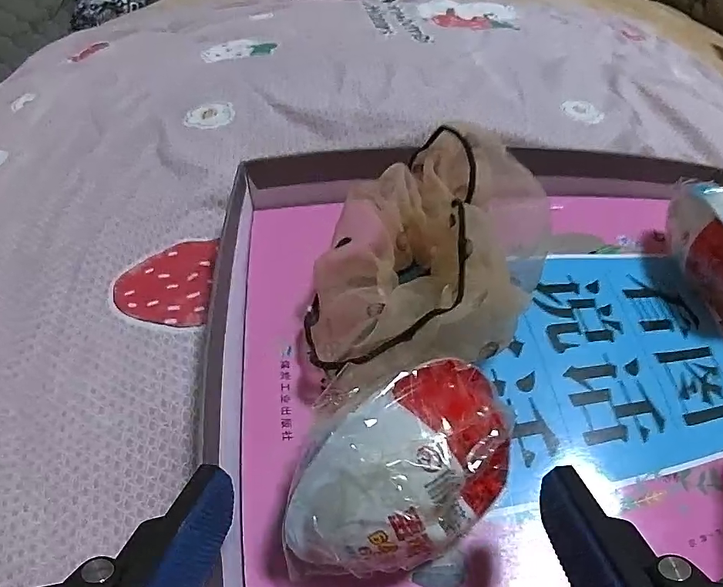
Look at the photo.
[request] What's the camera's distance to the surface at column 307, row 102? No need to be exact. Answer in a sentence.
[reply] The distance between the lens and the surface at column 307, row 102 is 31 centimeters.
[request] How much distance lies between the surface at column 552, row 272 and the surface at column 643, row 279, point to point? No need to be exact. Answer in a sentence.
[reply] Measured in 3D, the distance from the surface at column 552, row 272 to the surface at column 643, row 279 is 5 centimeters.
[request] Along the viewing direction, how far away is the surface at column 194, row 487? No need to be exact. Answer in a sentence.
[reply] Relative to the camera, the surface at column 194, row 487 sits at a depth of 10 centimeters.
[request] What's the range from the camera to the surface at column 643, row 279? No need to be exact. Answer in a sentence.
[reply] In camera coordinates, the surface at column 643, row 279 has a depth of 21 centimeters.
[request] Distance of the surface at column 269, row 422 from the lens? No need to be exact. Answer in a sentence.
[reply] The camera is separated from the surface at column 269, row 422 by 16 centimeters.
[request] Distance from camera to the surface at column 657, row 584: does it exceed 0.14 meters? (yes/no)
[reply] no
